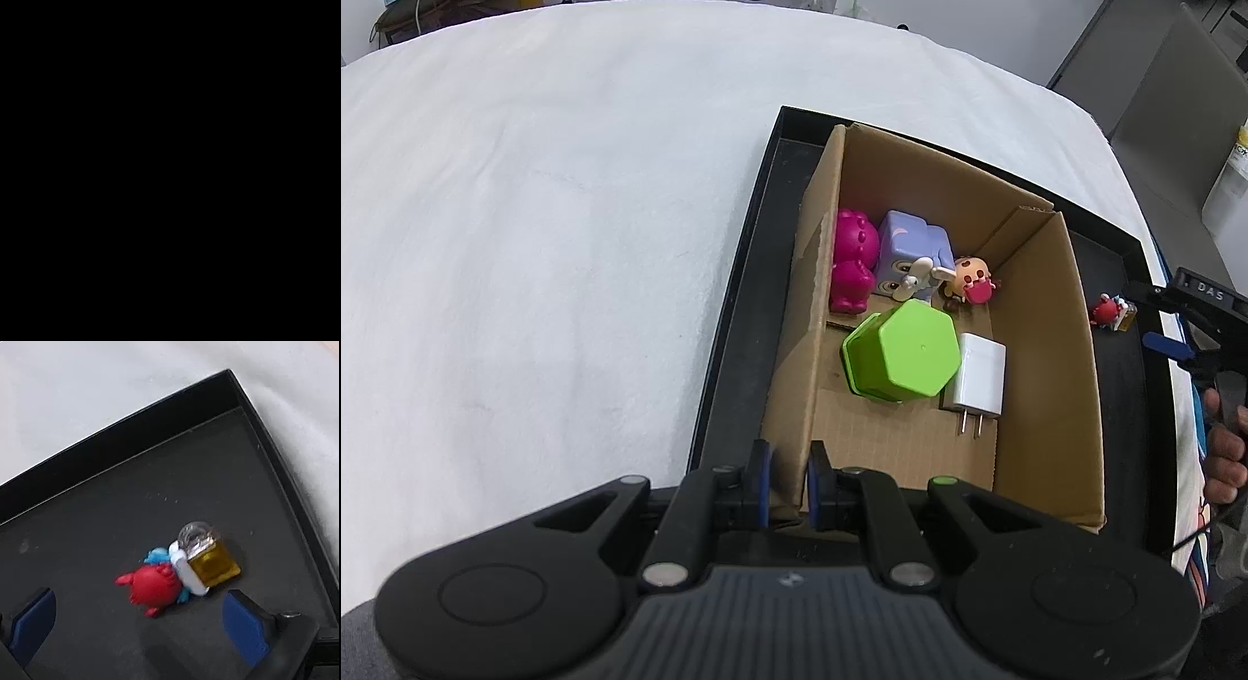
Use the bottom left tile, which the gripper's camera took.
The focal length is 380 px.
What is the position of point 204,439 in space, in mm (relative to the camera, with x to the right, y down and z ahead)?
(23, -46, 238)

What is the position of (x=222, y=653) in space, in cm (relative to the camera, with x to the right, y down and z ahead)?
(2.7, 7.1, 17.8)

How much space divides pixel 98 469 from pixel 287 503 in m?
0.130

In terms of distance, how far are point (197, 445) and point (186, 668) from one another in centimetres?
13.6

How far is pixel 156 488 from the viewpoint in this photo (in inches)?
9.29

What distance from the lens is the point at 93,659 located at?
201mm

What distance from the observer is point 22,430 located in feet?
1.107

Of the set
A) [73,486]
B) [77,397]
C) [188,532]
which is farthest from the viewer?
[77,397]

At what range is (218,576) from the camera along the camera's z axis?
18.4cm

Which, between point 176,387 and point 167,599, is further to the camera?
point 176,387

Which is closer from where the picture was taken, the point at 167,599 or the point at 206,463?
the point at 167,599

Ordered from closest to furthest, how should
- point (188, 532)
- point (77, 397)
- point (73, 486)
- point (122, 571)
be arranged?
point (188, 532)
point (122, 571)
point (73, 486)
point (77, 397)

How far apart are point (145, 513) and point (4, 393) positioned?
27.2 cm

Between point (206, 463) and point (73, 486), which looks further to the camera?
point (73, 486)

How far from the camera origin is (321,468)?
0.192 meters

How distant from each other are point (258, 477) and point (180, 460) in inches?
2.06

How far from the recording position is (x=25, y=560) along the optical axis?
254mm

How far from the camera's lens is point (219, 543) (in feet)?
0.579

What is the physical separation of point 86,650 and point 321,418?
19.4 centimetres

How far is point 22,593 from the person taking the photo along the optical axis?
24.2 cm

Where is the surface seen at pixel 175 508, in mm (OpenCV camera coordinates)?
(3, -1, 225)

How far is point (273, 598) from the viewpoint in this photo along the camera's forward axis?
180 millimetres

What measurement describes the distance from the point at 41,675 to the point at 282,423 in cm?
21.3
